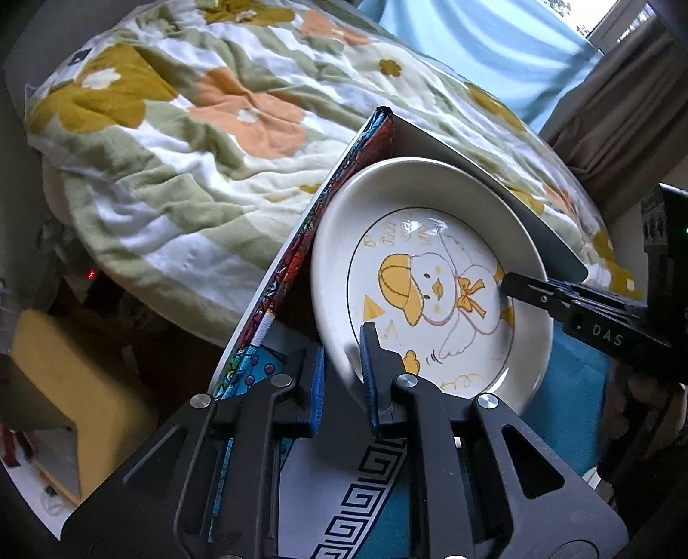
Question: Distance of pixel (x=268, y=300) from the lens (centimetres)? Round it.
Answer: 10 centimetres

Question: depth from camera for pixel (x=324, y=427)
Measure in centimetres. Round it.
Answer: 11 centimetres

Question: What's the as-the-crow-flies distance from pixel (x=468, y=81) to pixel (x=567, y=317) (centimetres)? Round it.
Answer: 105 centimetres

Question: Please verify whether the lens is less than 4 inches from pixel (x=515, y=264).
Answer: No

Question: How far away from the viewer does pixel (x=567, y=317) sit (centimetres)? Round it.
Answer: 12 centimetres

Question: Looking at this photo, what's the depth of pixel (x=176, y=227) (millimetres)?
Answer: 291 millimetres

